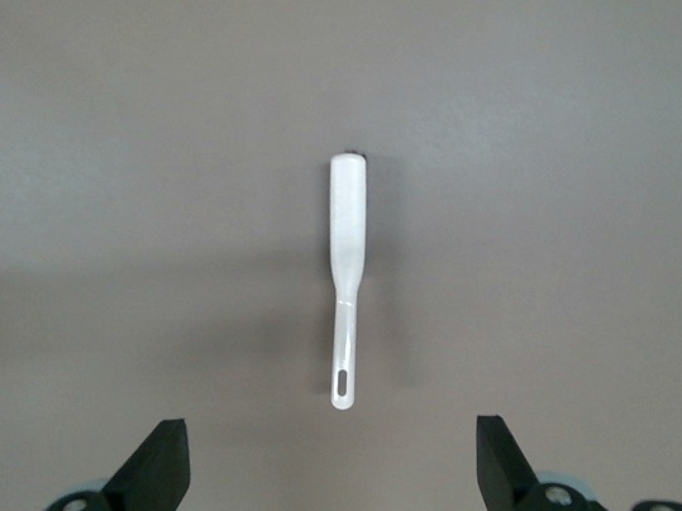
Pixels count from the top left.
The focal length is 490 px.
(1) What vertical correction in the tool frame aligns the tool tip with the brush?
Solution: Up: 0.004 m
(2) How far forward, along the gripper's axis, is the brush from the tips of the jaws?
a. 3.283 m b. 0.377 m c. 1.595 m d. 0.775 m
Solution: b
